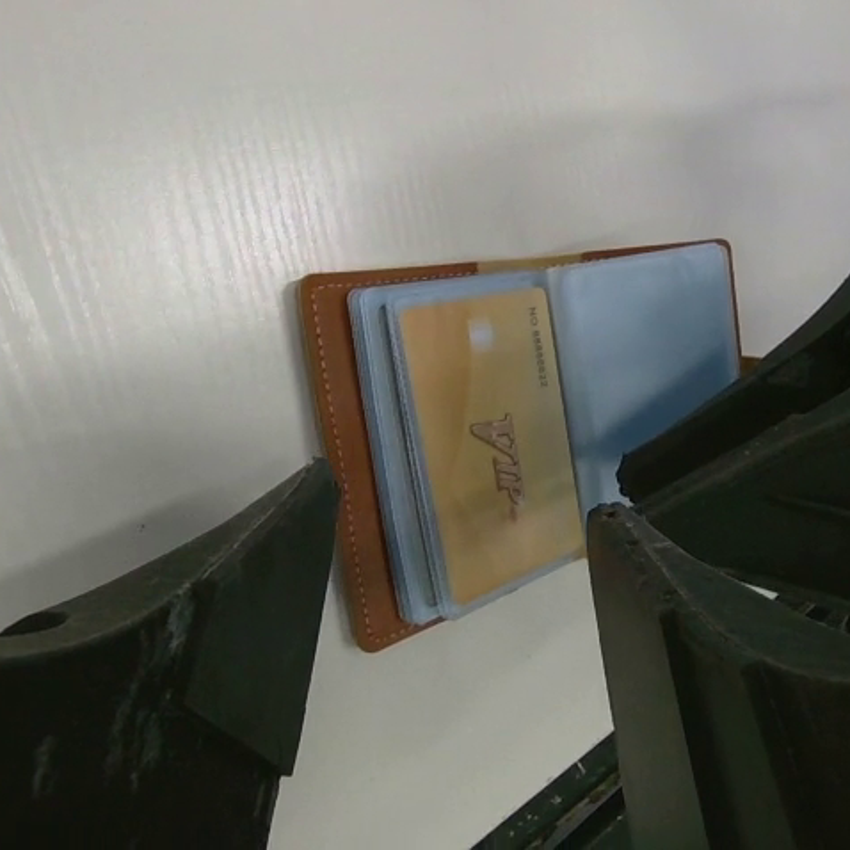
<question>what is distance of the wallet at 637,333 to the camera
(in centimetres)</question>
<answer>23.1</answer>
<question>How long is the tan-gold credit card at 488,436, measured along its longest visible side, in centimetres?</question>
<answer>8.6</answer>
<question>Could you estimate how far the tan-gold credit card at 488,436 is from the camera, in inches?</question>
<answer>8.0</answer>
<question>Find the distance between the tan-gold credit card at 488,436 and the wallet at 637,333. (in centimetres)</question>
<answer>6.6</answer>
